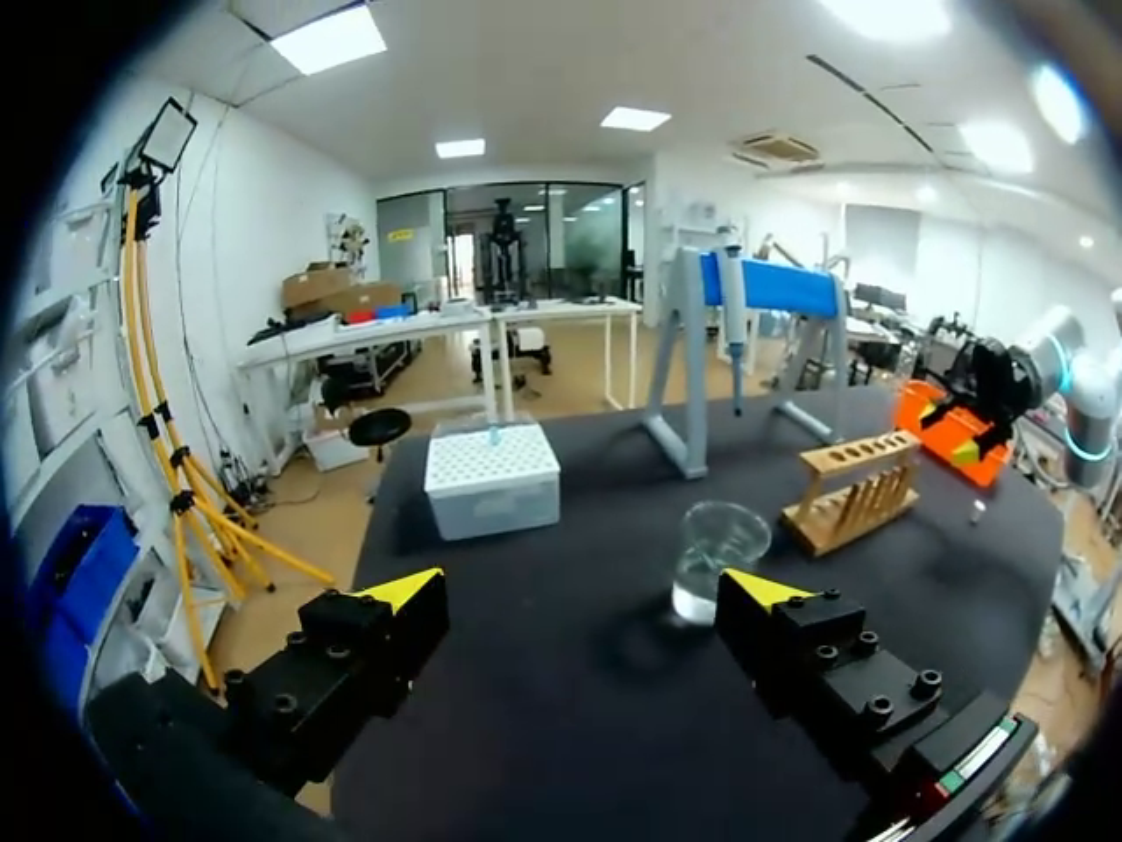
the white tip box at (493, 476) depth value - 33.8 cm
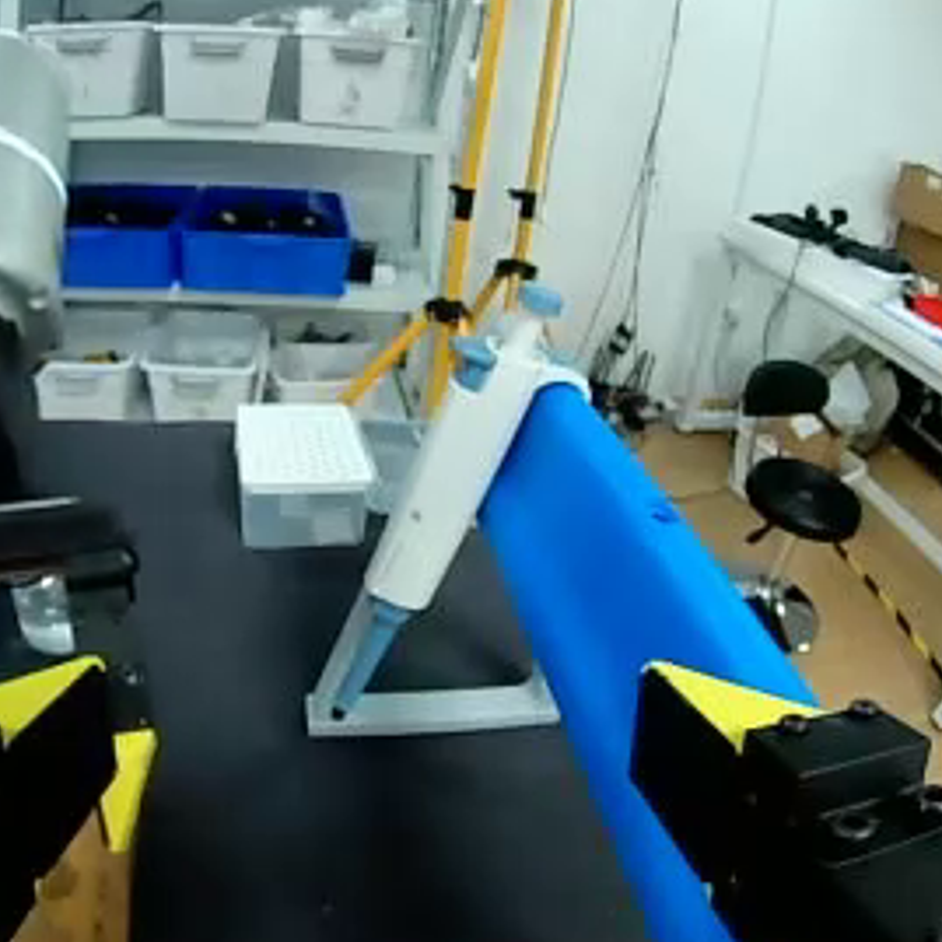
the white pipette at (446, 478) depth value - 28.7 cm
